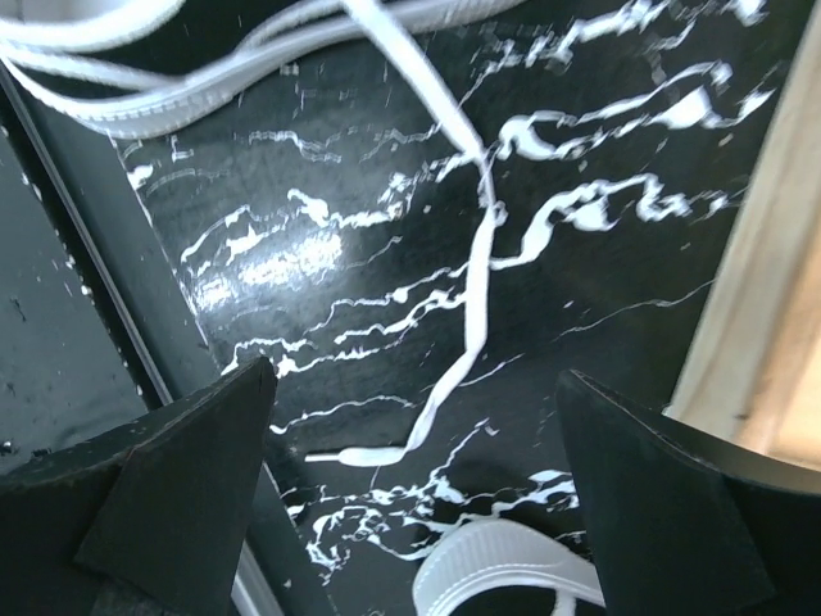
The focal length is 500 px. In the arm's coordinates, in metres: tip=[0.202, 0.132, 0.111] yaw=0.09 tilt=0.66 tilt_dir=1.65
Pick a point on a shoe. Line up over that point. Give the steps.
Shoe: pixel (135, 69)
Going straight down, the gripper lands at: (410, 309)
Error right in the picture ≈ -0.091 m
Error up in the picture ≈ 0.096 m
Picture right, in the arm's axes = (cos(yaw), sin(yaw)) = (cos(0.09), sin(0.09)) = (0.996, 0.090)
Picture up, in the arm's axes = (-sin(yaw), cos(yaw)) = (-0.090, 0.996)
Move = error right * picture right + error up * picture up = -0.091 * (0.996, 0.090) + 0.096 * (-0.090, 0.996) = (-0.099, 0.087) m
New position = tip + move = (0.202, 0.132) + (-0.099, 0.087) = (0.103, 0.219) m
Distance to move = sqrt((-0.099)^2 + 0.087^2) = 0.132 m
Lined up already (within 0.02 m)? 0.132 >= 0.02, so no
